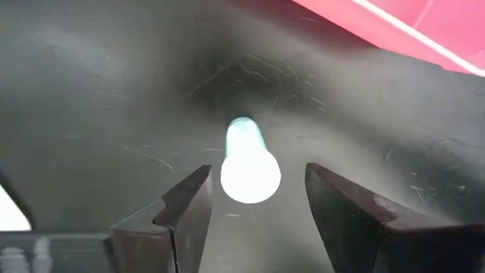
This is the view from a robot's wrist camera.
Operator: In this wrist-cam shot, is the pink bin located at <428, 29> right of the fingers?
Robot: Yes.
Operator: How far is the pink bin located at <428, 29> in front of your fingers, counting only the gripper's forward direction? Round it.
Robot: The fingertips would come level with the pink bin located at <428, 29> after a forward move of 7 cm.
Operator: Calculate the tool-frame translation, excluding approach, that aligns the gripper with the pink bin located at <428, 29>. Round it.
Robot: To line the gripper up with the pink bin located at <428, 29> in its own frame, it should move 10 cm right and 6 cm up.
